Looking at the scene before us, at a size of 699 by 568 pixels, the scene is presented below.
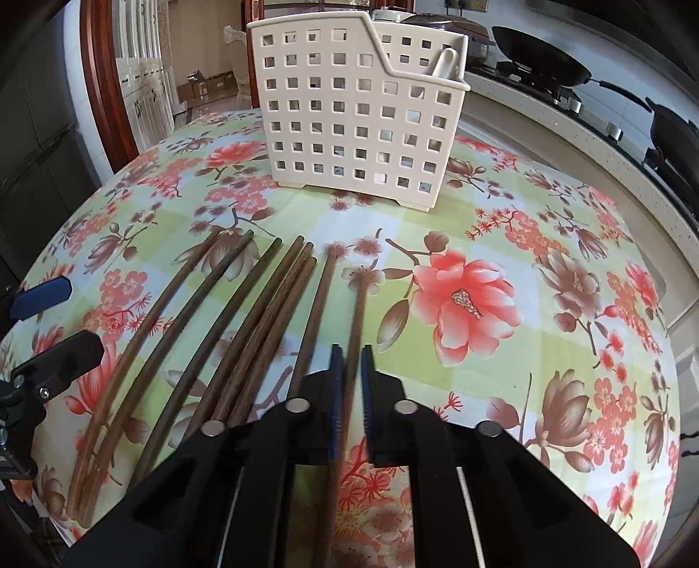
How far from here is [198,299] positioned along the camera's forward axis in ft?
0.49

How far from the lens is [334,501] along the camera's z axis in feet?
0.29

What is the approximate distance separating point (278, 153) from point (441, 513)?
0.23 m

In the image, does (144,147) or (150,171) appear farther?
(144,147)

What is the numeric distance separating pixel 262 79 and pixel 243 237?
0.12 m

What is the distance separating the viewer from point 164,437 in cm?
9.8

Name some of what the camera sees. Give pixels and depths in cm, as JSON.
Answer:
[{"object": "floral desk", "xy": [545, 261], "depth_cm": 18.1}, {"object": "basket", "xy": [331, 122], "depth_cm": 16.2}]

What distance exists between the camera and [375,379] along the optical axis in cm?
9.7

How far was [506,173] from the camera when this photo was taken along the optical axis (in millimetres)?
270

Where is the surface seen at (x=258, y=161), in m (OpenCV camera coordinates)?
(-0.099, -0.138, 0.256)

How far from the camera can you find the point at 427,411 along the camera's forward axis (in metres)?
0.08

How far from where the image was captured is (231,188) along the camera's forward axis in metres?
0.22

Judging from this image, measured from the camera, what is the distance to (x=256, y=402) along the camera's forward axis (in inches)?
4.54

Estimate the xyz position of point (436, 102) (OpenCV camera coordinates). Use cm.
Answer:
(5.2, -11.5, 13.2)

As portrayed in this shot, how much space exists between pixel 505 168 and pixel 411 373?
29.8 centimetres

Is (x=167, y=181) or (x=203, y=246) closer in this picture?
(x=203, y=246)

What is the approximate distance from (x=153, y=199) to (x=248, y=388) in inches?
9.47
